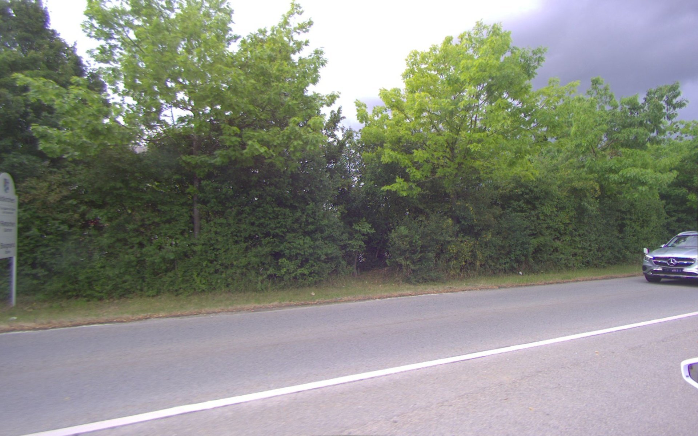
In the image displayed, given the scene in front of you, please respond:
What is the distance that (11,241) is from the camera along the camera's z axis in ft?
23.9

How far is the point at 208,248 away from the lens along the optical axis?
8971 mm

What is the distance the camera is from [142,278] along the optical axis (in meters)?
8.58

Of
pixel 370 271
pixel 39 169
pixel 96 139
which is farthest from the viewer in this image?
pixel 370 271

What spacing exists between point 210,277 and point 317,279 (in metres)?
2.83

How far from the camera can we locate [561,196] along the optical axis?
14670 mm

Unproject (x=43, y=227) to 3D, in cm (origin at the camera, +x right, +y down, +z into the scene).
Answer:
(-695, 15, 807)

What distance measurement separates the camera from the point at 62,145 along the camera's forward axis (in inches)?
288

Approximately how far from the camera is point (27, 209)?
7.89 m

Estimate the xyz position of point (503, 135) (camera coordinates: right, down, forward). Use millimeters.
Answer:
(4330, -2332, 10198)

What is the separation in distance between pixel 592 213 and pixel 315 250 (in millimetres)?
12974

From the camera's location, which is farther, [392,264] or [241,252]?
[392,264]

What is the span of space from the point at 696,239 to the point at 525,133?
7.93 metres

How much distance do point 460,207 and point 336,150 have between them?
4.82 meters

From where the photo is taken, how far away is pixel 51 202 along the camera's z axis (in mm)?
8122

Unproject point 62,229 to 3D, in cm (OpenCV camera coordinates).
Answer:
(-676, 20, 835)

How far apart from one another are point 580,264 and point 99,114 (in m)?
16.9

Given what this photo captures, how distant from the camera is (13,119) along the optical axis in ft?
28.6

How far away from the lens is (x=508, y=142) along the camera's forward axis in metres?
9.91

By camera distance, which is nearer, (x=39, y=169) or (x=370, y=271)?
(x=39, y=169)

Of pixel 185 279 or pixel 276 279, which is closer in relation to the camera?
pixel 185 279

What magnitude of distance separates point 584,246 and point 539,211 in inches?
145

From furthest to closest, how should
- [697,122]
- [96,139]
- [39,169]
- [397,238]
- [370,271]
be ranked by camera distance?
[697,122], [370,271], [397,238], [39,169], [96,139]
